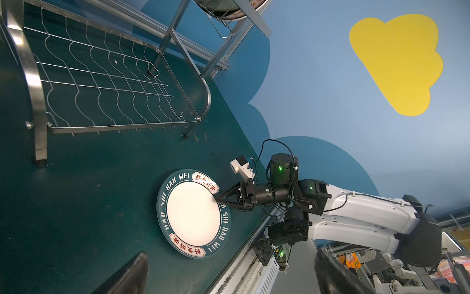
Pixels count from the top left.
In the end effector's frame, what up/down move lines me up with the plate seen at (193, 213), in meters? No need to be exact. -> Down by 0.19 m.
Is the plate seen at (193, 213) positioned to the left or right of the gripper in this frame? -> Left.
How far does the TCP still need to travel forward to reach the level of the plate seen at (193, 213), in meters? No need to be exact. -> ~0.23 m.
